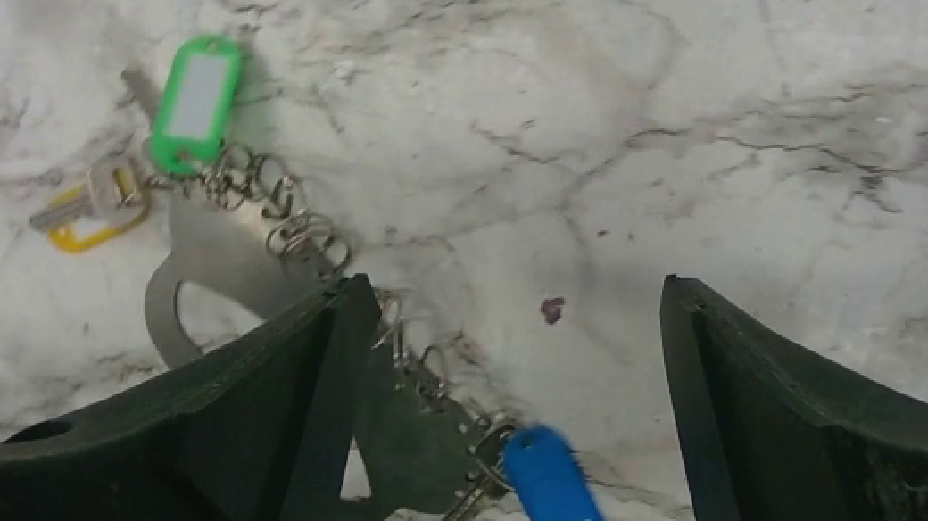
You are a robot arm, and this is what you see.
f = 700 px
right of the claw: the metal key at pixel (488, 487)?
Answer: no
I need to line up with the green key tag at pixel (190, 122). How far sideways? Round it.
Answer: left by 11 cm
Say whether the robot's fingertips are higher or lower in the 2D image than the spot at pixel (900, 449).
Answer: higher
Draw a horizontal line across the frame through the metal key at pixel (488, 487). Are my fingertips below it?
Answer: no
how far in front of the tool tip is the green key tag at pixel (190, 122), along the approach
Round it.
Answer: 9 cm
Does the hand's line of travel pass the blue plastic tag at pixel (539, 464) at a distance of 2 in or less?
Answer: no
